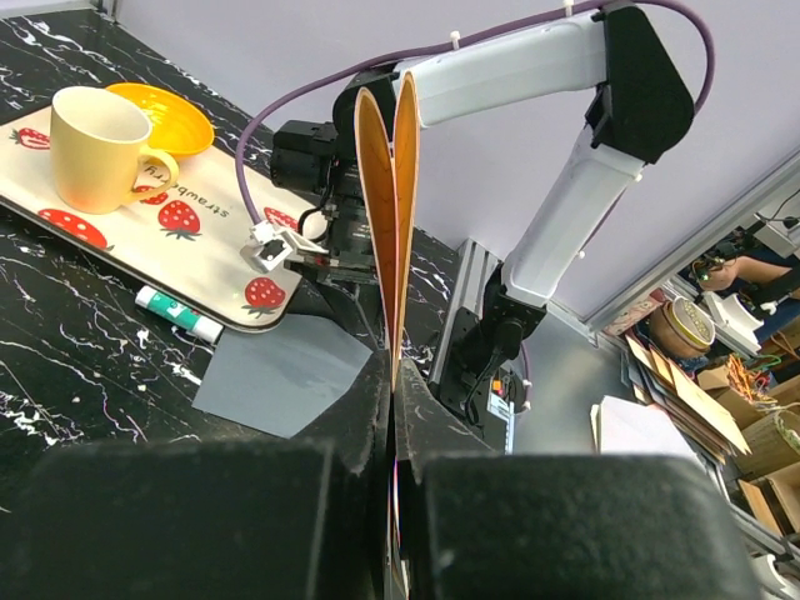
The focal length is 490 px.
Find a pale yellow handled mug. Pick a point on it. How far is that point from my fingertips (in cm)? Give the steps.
Where the fingertips would meet: pixel (395, 367), depth ≈ 14.9 cm
Pale yellow handled mug: pixel (101, 169), depth ≈ 45.6 cm
Ahead = object depth - fingertip depth = 45.6 - 14.9 = 30.7 cm
Right of the fingertips ≈ -28.2 cm
Down from the fingertips ≈ -14.7 cm
Straight-line distance = √(ahead² + right² + down²) = √(30.7² + (-28.2)² + (-14.7)²) = 44.2 cm
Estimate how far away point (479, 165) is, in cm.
83.2
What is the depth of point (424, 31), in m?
0.728
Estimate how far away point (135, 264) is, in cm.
49.1
